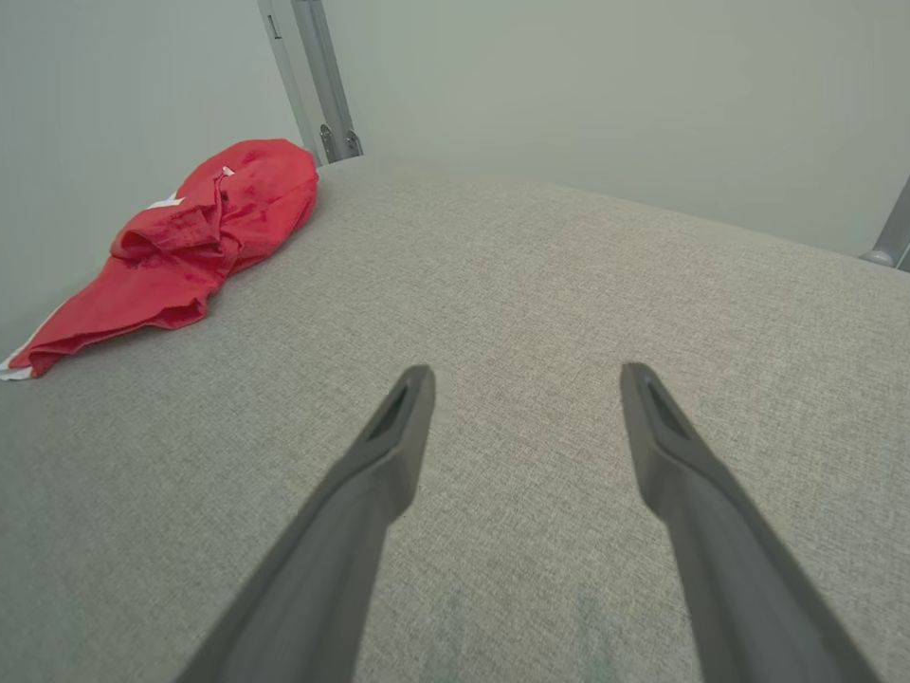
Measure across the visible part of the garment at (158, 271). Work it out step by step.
Real span ≈ 7.9 cm
Endpoints: (120, 229), (202, 318)
Span in the image = √((202 − 120)² + (318 − 229)²) = 121 px
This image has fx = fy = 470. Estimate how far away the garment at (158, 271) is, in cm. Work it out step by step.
Distance = focal length × real span ÷ span in the image = 470 × 7.9 ÷ 121 = 30.7 cm
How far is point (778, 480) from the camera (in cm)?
19.6
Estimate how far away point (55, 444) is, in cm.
25.1
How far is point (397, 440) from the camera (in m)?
0.084
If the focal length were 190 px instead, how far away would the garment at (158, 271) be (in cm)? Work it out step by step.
Distance = focal length × real span ÷ span in the image = 190 × 7.9 ÷ 121 = 12.4 cm
